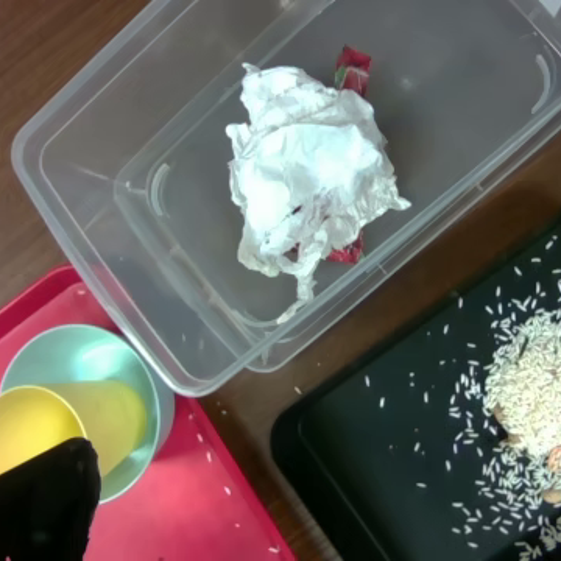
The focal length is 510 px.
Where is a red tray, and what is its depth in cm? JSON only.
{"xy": [190, 515], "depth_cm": 36.4}
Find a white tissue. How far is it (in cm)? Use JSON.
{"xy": [310, 165], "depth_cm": 31.2}
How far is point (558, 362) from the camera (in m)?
0.329
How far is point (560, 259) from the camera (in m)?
0.332
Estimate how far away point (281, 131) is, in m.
0.306
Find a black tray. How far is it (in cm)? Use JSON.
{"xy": [352, 466], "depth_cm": 34.9}
